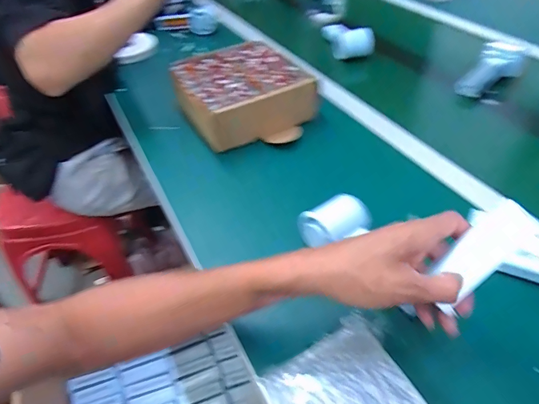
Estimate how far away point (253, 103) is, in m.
0.620
